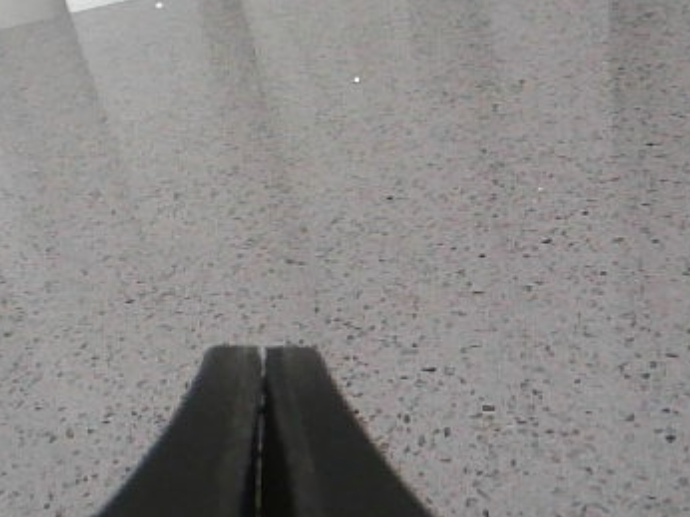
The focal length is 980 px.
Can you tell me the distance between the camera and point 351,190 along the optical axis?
394 millimetres

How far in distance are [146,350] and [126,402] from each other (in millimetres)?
26

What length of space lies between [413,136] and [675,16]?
154 millimetres

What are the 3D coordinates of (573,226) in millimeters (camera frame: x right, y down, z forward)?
(77, -11, 340)

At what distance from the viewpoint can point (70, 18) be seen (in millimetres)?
718

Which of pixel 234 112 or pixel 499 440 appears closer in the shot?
pixel 499 440

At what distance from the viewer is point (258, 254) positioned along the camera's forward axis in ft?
1.20

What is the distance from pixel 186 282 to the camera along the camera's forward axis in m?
0.36

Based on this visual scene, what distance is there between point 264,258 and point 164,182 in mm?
99

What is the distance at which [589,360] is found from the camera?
28.1 centimetres

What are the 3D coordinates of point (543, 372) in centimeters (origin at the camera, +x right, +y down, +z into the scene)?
(5.4, 3.1, 28.1)

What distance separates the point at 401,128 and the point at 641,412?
20.4 centimetres

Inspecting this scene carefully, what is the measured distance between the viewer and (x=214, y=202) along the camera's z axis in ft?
1.35

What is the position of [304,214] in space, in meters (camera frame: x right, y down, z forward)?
(-0.016, -0.017, 0.384)

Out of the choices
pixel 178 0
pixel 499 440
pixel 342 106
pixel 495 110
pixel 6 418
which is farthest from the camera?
pixel 178 0

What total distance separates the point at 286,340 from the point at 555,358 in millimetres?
83

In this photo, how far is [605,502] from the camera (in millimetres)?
238

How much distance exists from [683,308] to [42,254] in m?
0.25

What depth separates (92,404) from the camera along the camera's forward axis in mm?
308

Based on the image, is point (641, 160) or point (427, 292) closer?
point (427, 292)

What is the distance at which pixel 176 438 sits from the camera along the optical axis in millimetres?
91

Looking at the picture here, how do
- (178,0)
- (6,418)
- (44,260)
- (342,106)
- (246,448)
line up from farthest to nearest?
(178,0) > (342,106) > (44,260) > (6,418) > (246,448)
